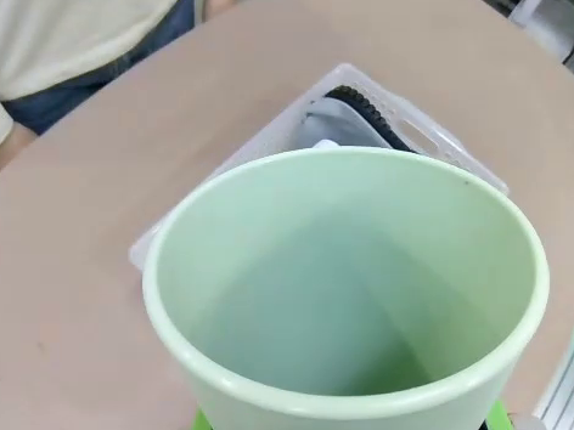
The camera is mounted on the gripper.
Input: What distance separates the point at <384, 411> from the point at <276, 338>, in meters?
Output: 0.083 meters
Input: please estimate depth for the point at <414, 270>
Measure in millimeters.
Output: 124 millimeters
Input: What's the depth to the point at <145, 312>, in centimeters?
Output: 38.7 centimeters
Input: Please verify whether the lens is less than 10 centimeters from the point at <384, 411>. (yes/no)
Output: yes
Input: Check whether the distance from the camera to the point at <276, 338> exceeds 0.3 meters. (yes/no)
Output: no
